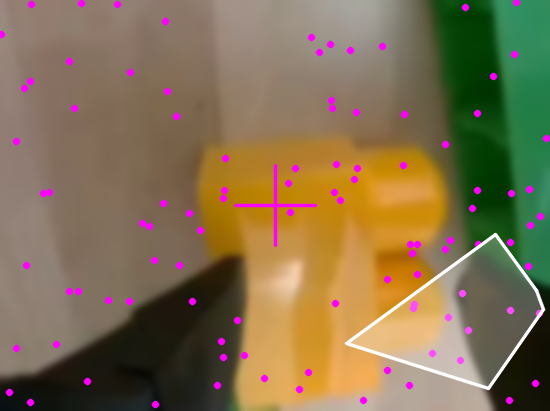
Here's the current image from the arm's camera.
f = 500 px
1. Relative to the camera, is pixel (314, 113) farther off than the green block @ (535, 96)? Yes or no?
Yes
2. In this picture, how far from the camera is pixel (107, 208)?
0.143m
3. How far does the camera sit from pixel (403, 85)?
0.137m
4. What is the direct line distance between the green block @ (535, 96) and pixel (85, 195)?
0.117m
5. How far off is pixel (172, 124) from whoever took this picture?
0.136m
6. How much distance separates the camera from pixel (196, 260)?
0.152m
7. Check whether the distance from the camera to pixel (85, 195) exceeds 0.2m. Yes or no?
No
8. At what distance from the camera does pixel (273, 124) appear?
0.138m
